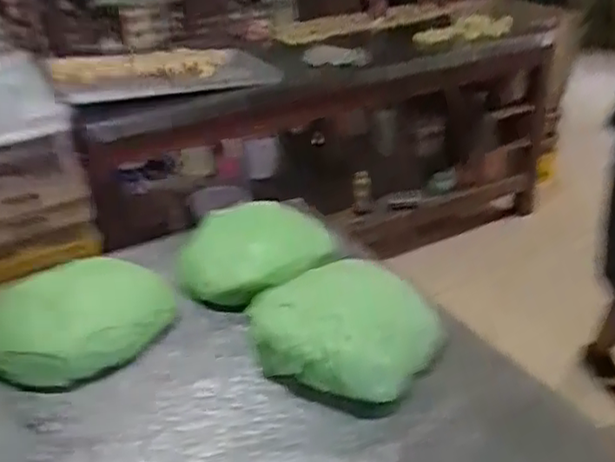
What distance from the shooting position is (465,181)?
265.1 centimetres

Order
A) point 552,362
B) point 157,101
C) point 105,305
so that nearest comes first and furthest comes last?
point 105,305
point 157,101
point 552,362

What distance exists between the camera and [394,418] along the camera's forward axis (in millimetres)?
807

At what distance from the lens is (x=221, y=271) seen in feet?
3.539

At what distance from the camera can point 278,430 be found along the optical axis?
2.561 feet

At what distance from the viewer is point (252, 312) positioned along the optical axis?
0.932 m

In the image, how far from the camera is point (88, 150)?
1.838m

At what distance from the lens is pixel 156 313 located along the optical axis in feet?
3.238

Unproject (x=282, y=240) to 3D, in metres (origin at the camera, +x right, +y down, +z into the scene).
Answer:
(-0.041, 0.015, 1.084)

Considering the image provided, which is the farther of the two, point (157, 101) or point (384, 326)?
point (157, 101)

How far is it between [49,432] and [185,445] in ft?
0.576

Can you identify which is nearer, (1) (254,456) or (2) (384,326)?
(1) (254,456)

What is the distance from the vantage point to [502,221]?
9.312 feet

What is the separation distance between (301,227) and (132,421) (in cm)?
43.6

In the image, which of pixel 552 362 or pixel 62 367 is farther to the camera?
pixel 552 362

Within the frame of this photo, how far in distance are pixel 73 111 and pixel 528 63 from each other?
1766 mm

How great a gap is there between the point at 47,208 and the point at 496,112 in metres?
1.744

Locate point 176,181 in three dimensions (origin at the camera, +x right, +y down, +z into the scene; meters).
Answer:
(-0.499, -0.187, 2.480)

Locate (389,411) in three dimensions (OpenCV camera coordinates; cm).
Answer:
(10.3, 22.7, 81.8)

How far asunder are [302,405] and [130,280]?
1.133 feet

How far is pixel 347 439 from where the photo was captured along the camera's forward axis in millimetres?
769

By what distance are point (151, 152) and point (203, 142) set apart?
0.517 feet

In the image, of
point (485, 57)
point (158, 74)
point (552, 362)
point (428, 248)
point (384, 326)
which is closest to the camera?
point (384, 326)
